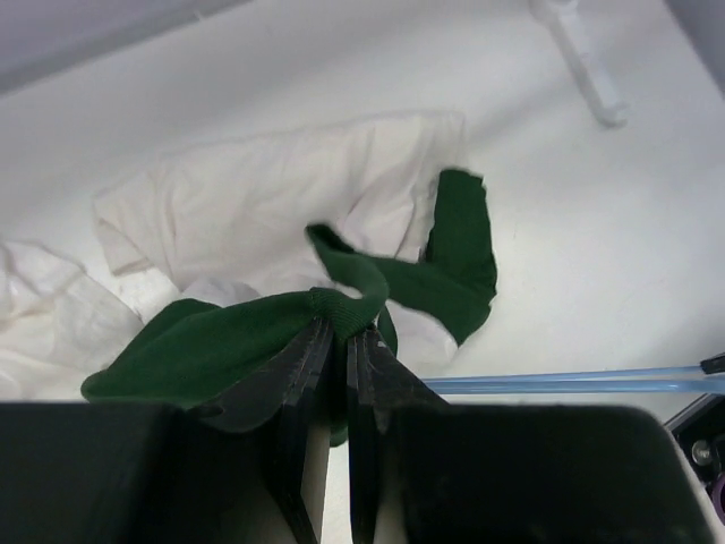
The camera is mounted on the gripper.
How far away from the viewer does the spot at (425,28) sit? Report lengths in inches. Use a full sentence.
Looking through the camera, the spot at (425,28) is about 22.2 in away.
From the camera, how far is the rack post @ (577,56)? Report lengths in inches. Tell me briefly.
The rack post @ (577,56) is at a depth of 22.4 in.
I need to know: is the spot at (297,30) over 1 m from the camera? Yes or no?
no
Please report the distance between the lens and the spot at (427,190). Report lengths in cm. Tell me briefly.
The spot at (427,190) is at a depth of 53.0 cm.
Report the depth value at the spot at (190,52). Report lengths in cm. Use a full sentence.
The spot at (190,52) lies at roughly 51.6 cm from the camera.
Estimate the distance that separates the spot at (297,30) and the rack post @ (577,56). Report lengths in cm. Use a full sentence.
The direct distance between the spot at (297,30) and the rack post @ (577,56) works out to 36.0 cm.
